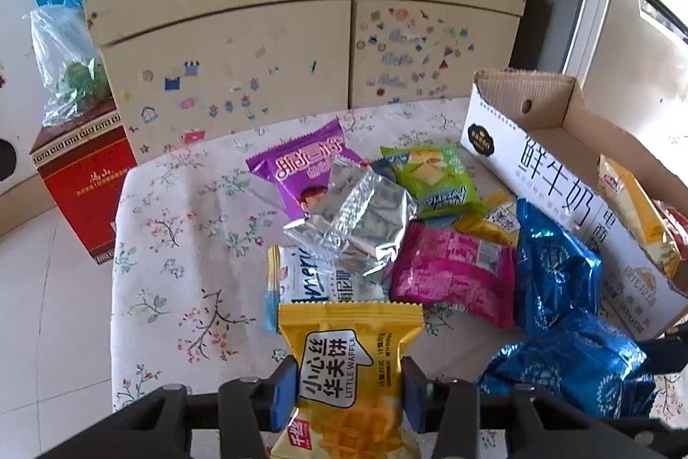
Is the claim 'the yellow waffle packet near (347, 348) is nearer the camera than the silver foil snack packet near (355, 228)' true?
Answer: Yes
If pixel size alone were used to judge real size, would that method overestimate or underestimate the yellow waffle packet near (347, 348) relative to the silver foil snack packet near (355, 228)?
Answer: Overestimate
